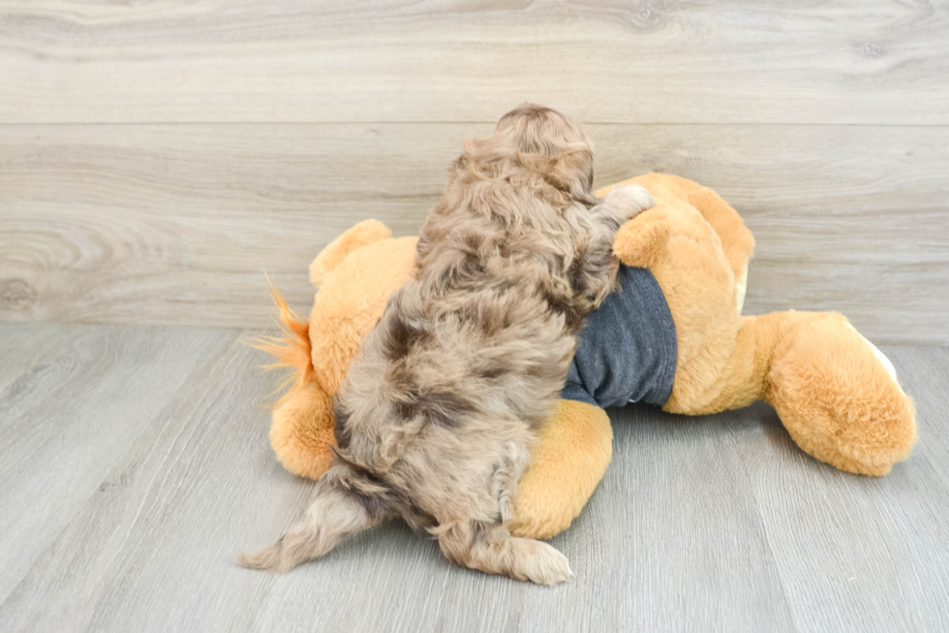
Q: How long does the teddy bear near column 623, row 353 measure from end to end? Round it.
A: 43 centimeters
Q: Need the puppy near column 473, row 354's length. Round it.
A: 33 centimeters
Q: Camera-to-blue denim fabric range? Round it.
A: 63 centimeters
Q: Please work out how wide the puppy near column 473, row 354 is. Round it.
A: 12 centimeters
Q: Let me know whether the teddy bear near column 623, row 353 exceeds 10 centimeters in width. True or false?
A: true
